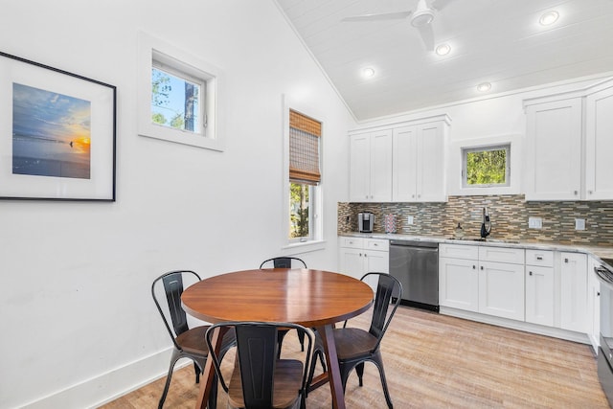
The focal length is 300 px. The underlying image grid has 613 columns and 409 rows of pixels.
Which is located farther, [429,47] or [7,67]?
[429,47]

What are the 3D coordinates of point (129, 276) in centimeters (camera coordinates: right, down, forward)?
(-126, 51, 212)

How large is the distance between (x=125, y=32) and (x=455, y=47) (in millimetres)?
3274

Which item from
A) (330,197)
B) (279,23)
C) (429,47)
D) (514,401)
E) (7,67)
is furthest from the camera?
(330,197)

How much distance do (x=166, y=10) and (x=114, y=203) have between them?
156 cm

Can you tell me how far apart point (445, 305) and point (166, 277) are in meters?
3.20

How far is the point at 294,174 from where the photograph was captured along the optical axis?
3682 millimetres

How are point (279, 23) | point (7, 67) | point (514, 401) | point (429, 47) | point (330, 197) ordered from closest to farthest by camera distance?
point (7, 67) < point (514, 401) < point (429, 47) < point (279, 23) < point (330, 197)

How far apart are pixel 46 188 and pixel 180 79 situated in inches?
53.4

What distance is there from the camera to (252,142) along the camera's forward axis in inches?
121

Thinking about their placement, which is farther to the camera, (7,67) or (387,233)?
(387,233)

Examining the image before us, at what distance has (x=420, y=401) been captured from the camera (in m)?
2.01

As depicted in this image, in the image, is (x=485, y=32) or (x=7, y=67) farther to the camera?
(x=485, y=32)

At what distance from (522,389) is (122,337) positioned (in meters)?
2.90

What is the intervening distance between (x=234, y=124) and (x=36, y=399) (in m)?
2.39

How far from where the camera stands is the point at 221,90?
2.75 meters

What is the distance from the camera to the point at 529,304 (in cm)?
312

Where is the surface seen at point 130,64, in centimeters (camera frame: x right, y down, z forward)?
(-126, -100, 212)

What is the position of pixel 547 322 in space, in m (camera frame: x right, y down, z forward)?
(2.46, 1.20, 3.03)

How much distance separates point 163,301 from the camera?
2.36 m

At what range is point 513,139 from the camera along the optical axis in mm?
3684

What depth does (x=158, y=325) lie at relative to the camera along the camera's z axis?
7.55 ft

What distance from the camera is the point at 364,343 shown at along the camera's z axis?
185 centimetres
